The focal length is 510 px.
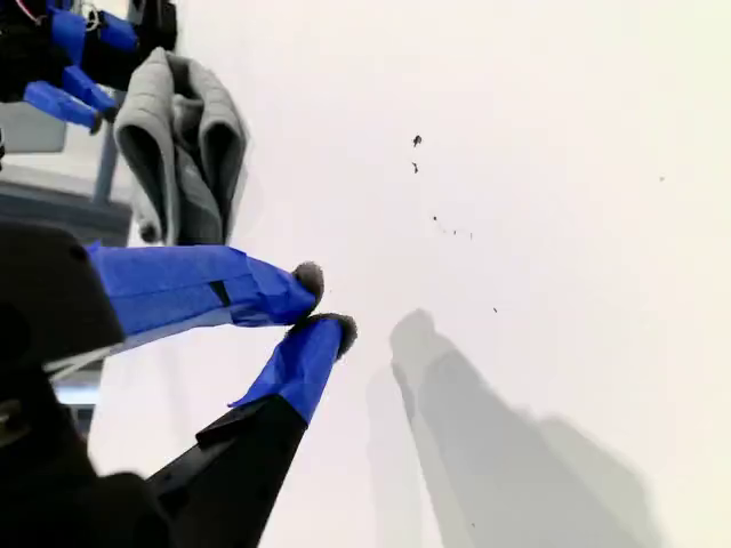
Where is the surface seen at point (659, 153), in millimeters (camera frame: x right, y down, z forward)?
(55, -23, 98)

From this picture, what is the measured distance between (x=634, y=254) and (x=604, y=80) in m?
0.038

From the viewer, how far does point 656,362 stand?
94 mm

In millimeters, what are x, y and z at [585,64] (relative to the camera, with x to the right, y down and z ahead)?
(47, -45, 113)

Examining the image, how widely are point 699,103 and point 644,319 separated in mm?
40

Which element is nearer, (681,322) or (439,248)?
(681,322)

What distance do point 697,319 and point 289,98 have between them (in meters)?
0.191

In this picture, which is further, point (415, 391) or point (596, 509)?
point (415, 391)

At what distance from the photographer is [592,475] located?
0.100 meters

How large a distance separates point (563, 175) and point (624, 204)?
0.016 m

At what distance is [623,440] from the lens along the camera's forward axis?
0.097 meters

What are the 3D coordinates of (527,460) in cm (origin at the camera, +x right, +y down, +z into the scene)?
(3.4, 4.0, 11.2)

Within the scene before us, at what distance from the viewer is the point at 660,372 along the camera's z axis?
0.093 metres

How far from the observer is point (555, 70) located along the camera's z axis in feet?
0.390

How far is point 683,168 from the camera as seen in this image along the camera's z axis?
94mm

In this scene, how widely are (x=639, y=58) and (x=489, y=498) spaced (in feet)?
0.324

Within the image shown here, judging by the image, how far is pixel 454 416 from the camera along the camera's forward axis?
0.130 meters

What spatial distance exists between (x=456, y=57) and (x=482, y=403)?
0.094 metres

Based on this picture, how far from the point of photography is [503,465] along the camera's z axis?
11.6 cm

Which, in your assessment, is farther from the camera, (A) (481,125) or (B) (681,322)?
(A) (481,125)

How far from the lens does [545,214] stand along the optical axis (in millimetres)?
116
